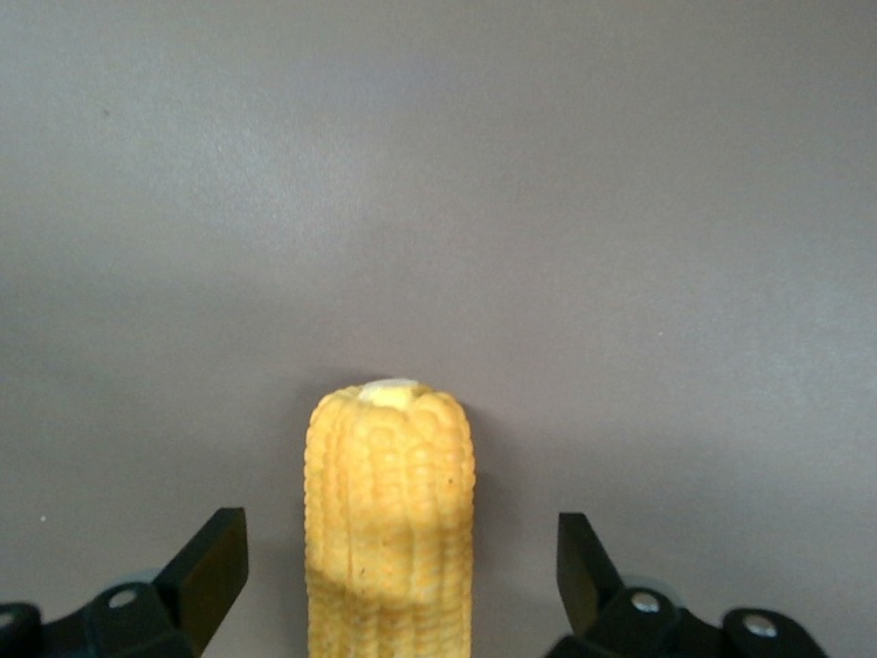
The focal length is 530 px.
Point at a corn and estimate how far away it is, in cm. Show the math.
Location: (388, 451)
Edge pixels: (306, 518), (472, 518)
Apparent span = 472 - 306 = 166 px
Physical span ~ 4.8 cm
Distance = focal length * physical span / apparent span = 530 * 4.8 / 166 = 15.3 cm
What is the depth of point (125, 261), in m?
0.185
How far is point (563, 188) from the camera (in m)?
0.179
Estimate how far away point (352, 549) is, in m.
0.142
